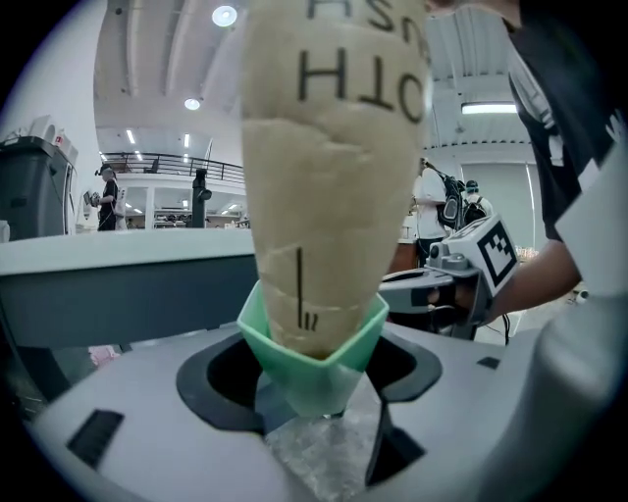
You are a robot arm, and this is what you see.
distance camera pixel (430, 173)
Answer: about 90.1 centimeters
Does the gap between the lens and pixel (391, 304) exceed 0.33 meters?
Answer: no
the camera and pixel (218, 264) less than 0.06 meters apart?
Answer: no
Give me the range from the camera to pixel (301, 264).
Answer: about 4.7 centimeters
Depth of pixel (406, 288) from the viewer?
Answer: about 13.5 centimeters
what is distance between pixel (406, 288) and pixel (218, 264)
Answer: about 20.2 centimeters
